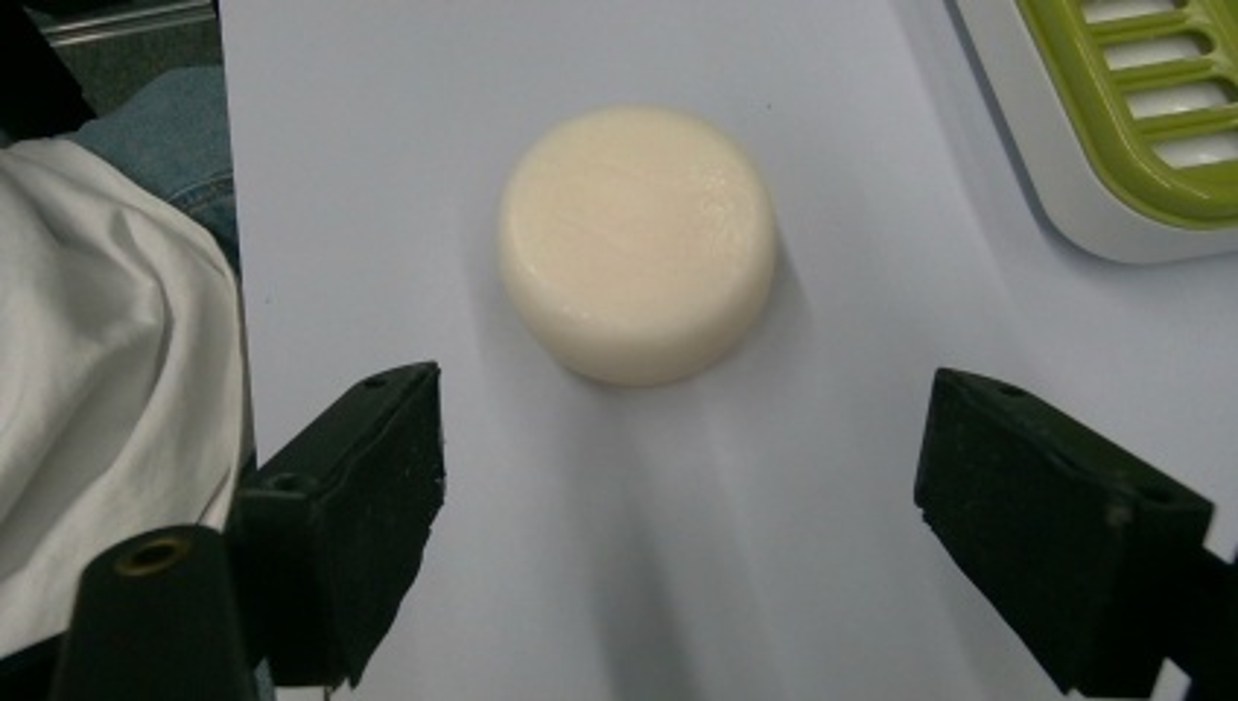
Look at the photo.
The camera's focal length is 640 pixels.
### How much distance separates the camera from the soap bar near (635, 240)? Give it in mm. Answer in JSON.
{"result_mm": 137}

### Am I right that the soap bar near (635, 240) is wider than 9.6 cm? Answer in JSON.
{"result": false}

